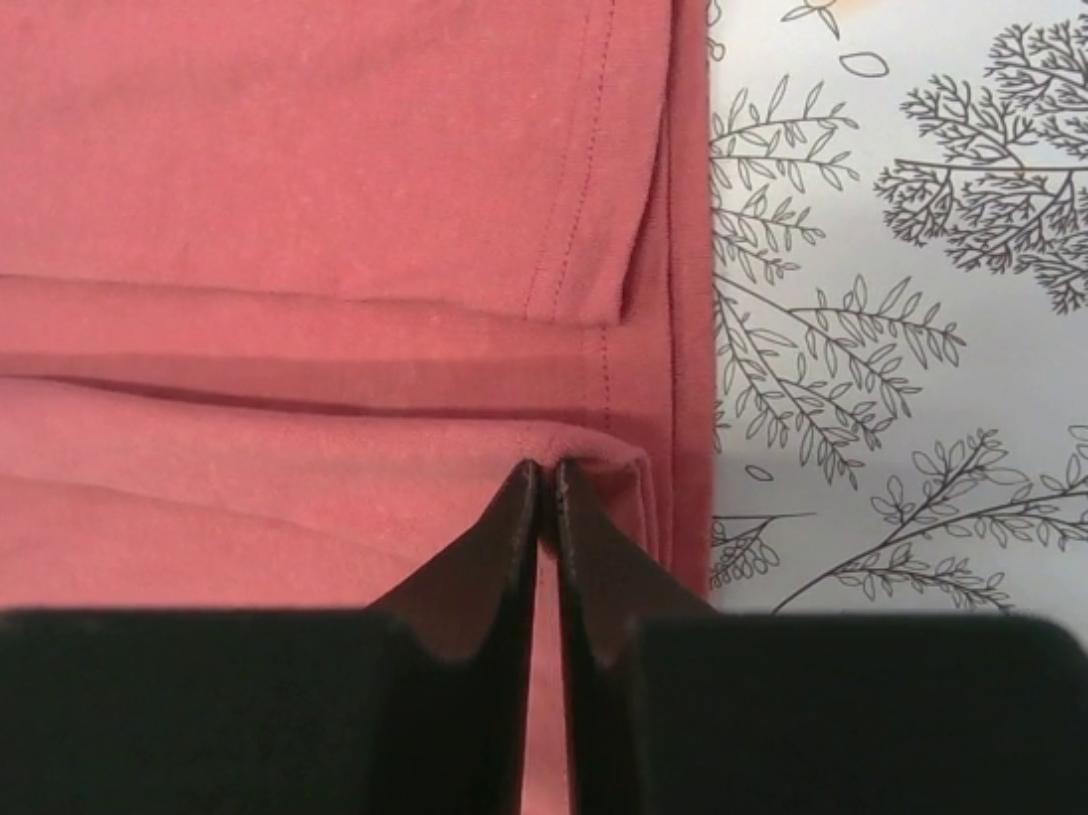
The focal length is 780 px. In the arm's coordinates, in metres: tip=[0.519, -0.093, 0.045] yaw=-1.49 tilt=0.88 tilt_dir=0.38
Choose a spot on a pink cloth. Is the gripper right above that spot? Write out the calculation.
Pink cloth: at (152, 428)
Where the gripper would land: (591, 458)
Offset right in the picture ≈ -0.120 m
Offset up in the picture ≈ 0.004 m
Picture right, in the arm's axes = (cos(yaw), sin(yaw)) = (cos(-1.49), sin(-1.49)) = (0.081, -0.997)
Picture up, in the arm's axes = (-sin(yaw), cos(yaw)) = (0.997, 0.081)
Move = offset right * picture right + offset up * picture up = -0.120 * (0.081, -0.997) + 0.004 * (0.997, 0.081) = (-0.006, 0.120) m
Target = tip + move = (0.519, -0.093) + (-0.006, 0.120) = (0.513, 0.027) m
Length of the move = sqrt((-0.006)^2 + 0.120^2) = 0.120 m
Lined up (within 0.02 m)? 0.120 >= 0.02, so no
